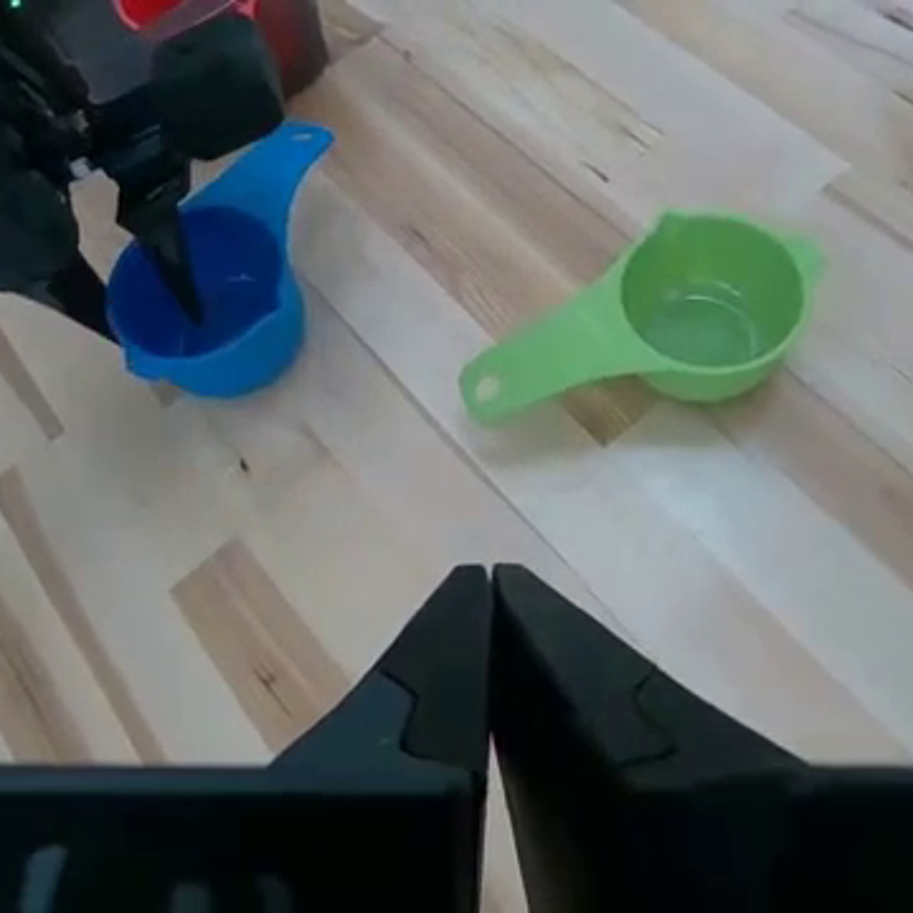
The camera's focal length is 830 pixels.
To avoid the blue cup located at x=219, y=356, the gripper should sidestep right.
The side of the image the green cup located at x=688, y=318 must move toward to reach the blue cup located at x=219, y=356 is the left.
